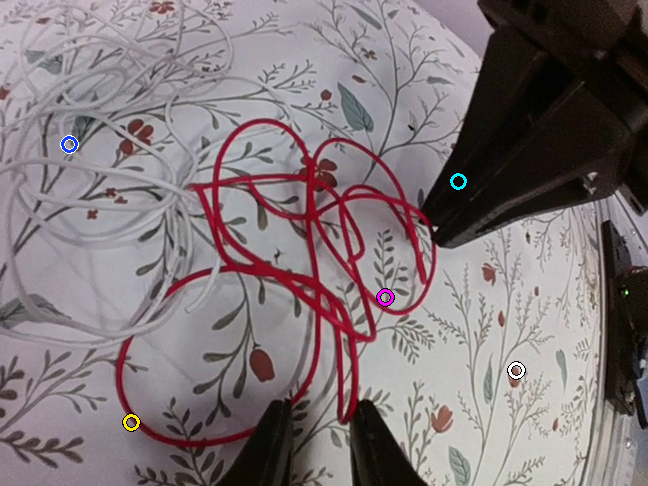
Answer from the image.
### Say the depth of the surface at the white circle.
Along the camera's viewing axis, the surface at the white circle is 0.152 m out.

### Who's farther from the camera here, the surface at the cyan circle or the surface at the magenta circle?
Out of the surface at the cyan circle and the surface at the magenta circle, the one further from the camera is the surface at the magenta circle.

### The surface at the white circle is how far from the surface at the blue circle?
The distance of the surface at the blue circle from the surface at the white circle is about 0.226 m.

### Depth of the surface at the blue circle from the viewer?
The photo places the surface at the blue circle at a depth of 0.100 m.

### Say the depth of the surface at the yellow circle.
The distance between the camera and the surface at the yellow circle comes out to 0.080 m.

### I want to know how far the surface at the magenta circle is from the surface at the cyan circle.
The segment joining the surface at the magenta circle and the surface at the cyan circle has a length of 0.053 m.

